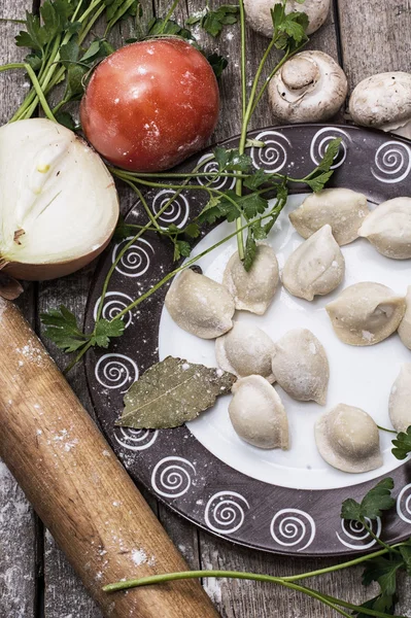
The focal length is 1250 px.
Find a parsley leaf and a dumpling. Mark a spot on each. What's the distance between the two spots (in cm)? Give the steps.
Parsley leaf: at (73, 333), depth ≈ 70.0 cm
Dumpling: at (332, 213), depth ≈ 70.4 cm
Offset in the image plane ≈ 16.0 cm
Depth offset = 70.4 - 70.0 = 0.4 cm
Distance = √(offset in the image plane² + depth offset²) = √(16.0² + 0.4²) = 16.0 cm
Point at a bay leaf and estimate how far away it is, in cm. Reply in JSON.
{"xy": [172, 395], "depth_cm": 70.0}
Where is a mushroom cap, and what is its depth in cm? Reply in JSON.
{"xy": [308, 89], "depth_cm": 71.3}
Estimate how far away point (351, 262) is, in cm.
71.4
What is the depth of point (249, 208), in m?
0.684
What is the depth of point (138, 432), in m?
0.701
